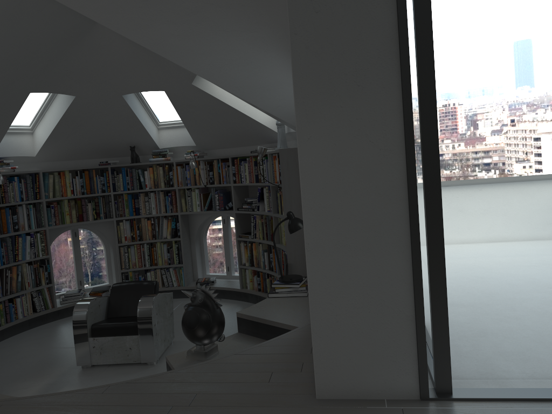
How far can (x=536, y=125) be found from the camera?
53.1 ft

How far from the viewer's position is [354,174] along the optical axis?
2361mm

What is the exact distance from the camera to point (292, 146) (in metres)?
6.01

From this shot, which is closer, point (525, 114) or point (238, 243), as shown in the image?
point (238, 243)

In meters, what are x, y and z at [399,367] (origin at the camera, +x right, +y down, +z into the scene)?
(0.62, 0.88, 2.40)

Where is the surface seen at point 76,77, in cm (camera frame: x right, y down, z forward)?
(-235, -135, 564)

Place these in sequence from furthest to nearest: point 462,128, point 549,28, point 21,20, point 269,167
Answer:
point 462,128, point 549,28, point 269,167, point 21,20

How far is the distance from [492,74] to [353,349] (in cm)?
1679

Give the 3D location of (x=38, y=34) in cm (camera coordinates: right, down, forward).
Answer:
(-230, -153, 463)

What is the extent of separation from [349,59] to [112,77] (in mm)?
4278

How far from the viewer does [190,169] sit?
6948 millimetres

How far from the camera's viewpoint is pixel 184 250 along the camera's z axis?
23.3 feet

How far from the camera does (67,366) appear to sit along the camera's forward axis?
492 centimetres

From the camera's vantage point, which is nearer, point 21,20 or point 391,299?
point 391,299

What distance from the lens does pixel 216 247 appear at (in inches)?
1097

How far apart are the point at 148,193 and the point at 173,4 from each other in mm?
4535

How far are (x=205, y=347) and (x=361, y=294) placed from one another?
159 cm

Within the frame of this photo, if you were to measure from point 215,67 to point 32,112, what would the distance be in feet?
60.0

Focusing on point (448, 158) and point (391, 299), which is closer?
point (391, 299)

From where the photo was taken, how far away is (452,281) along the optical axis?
444cm

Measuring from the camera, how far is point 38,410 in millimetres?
2593

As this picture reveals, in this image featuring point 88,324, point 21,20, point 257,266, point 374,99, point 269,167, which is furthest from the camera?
point 257,266

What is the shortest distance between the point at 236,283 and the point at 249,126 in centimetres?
238
